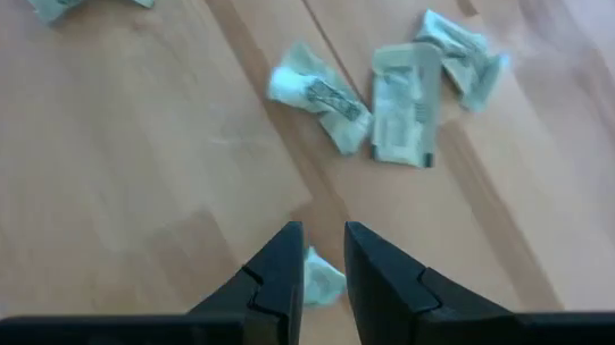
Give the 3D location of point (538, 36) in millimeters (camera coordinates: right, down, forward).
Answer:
(129, -76, 211)

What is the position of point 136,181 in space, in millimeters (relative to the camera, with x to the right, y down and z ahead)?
(-73, 4, 157)

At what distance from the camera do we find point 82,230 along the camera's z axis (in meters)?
0.149

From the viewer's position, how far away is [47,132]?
0.500 feet

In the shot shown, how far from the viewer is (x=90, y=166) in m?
0.154

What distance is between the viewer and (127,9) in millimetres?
167

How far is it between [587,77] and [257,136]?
0.190m

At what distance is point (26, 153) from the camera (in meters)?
0.149

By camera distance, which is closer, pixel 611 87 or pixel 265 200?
pixel 265 200

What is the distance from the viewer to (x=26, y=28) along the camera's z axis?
0.157 metres

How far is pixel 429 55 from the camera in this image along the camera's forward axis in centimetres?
18.6

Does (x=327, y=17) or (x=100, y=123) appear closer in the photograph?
(x=100, y=123)

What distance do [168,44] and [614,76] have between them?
0.802 feet

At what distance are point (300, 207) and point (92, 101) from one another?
10.2cm

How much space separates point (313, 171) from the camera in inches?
6.80

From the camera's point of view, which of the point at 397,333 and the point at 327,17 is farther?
the point at 327,17

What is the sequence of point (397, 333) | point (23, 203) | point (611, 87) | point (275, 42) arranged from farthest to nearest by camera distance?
1. point (611, 87)
2. point (275, 42)
3. point (23, 203)
4. point (397, 333)

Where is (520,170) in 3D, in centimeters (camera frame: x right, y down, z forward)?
(11.0, -0.1, 19.5)

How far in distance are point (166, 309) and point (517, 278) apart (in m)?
0.167

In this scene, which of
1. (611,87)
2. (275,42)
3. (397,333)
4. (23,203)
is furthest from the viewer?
(611,87)

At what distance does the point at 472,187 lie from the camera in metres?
0.188

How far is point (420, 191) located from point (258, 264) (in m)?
0.124

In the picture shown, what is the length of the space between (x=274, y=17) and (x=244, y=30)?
16 millimetres
